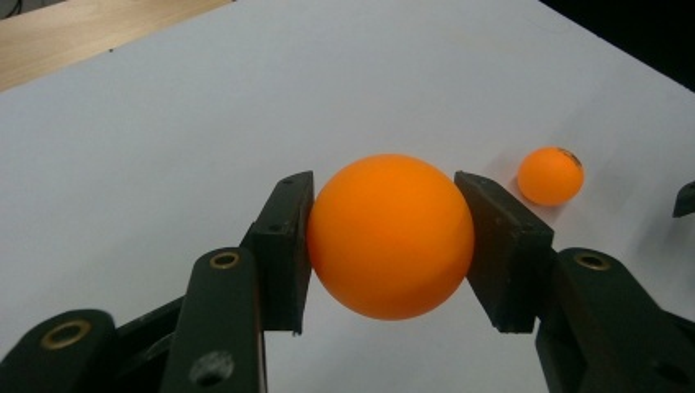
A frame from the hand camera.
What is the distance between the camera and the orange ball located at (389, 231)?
8.0 cm.

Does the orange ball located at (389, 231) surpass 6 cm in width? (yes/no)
No.

